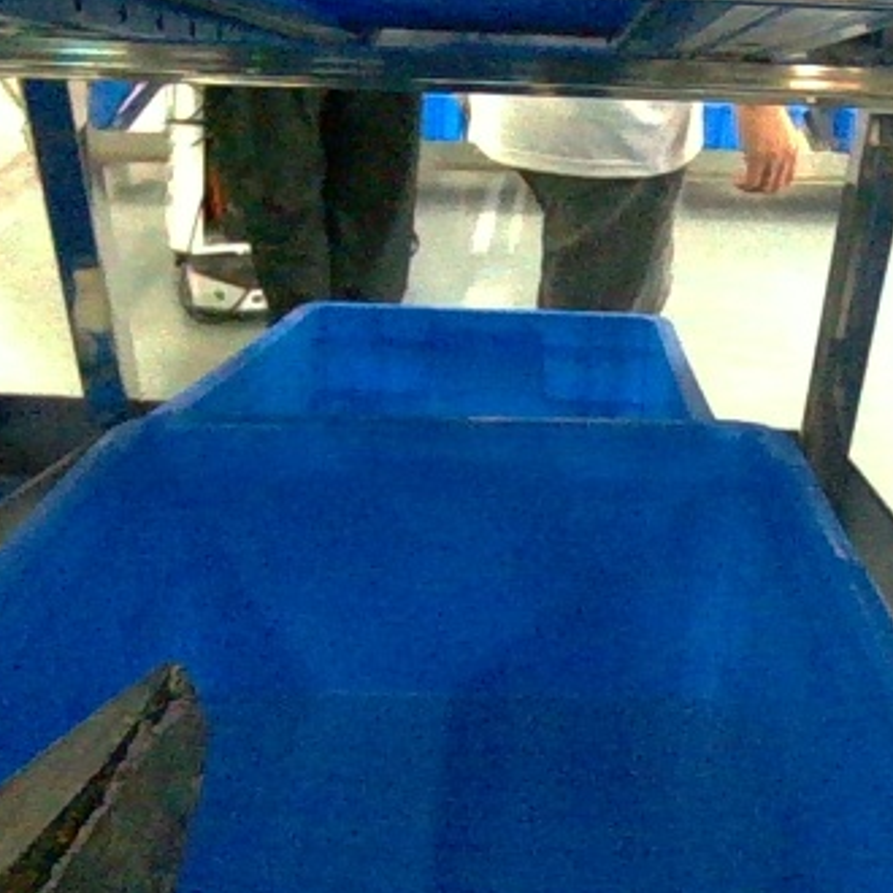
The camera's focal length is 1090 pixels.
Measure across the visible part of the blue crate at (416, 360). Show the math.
True size ≈ 34.2 cm
Endpoints: (237, 359), (686, 362)
Size in the image = sqrt((686 - 237)^2 + (362 - 359)^2) = 449 px
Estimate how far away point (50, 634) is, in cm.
42.2
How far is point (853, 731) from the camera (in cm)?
38.1
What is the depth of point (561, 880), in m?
0.485
